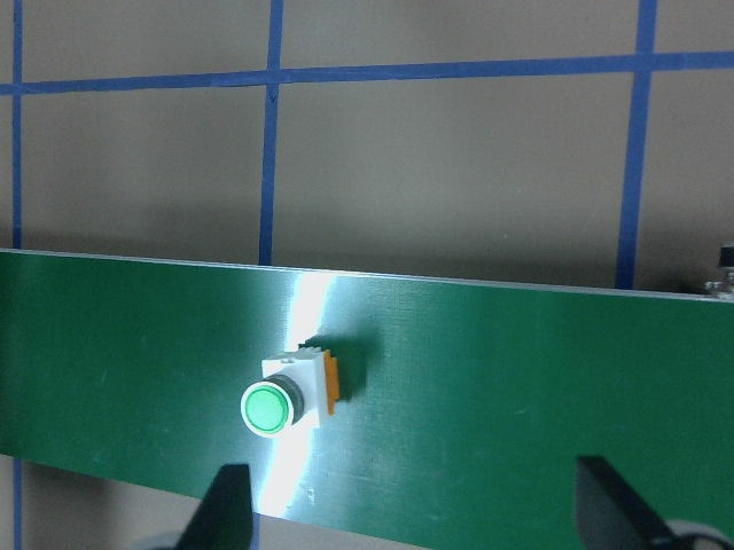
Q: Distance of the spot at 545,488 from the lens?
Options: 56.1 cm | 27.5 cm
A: 27.5 cm
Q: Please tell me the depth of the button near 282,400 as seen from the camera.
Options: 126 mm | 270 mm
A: 270 mm
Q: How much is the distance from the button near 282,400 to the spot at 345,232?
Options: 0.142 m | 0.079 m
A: 0.142 m
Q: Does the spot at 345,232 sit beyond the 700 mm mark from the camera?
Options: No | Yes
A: No
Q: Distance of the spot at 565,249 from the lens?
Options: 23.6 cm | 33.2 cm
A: 33.2 cm
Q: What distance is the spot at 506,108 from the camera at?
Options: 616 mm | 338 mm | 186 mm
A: 338 mm
